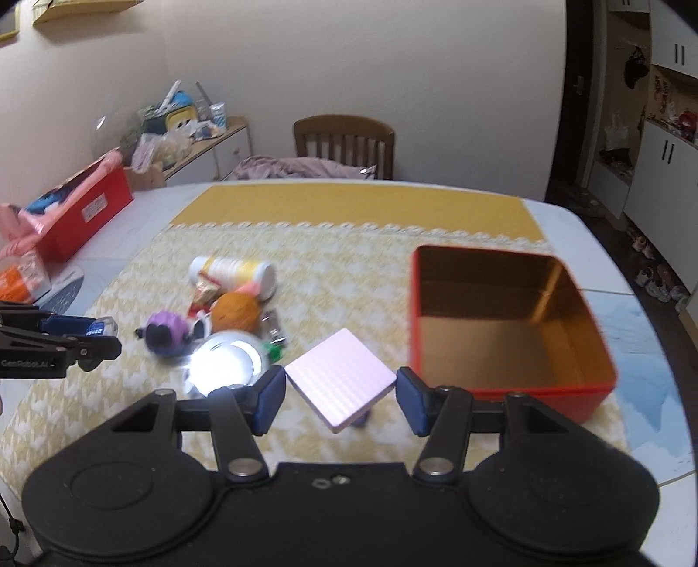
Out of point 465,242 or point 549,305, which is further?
point 465,242

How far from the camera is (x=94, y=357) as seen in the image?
7.11 inches

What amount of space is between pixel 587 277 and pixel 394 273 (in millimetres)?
304

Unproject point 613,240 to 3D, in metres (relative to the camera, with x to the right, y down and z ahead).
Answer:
(2.032, -0.439, 1.778)

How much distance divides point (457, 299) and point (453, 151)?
3.435 feet

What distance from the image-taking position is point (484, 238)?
1.514 ft

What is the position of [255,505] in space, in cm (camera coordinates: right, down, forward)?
(-1.5, 3.6, 4.6)

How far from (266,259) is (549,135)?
1268mm

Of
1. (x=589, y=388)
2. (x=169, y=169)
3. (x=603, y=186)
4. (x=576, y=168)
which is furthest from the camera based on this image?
(x=576, y=168)

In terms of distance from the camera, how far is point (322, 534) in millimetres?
41

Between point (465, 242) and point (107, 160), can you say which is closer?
point (465, 242)

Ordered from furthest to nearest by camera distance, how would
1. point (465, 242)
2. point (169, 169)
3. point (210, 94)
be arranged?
point (210, 94)
point (169, 169)
point (465, 242)

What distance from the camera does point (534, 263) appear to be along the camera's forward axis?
333mm

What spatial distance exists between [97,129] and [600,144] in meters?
3.459

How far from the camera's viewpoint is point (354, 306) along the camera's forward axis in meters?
0.371

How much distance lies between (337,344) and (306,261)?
29.7 centimetres

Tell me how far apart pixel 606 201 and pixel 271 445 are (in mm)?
3072

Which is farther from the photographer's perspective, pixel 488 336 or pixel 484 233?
pixel 484 233

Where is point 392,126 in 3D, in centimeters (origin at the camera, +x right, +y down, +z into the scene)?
(19.4, -67.5, 113.7)

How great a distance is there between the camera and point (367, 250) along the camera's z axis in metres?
0.451

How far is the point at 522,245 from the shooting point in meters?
0.444

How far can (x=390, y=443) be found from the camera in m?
0.247

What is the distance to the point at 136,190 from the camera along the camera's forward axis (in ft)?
2.480
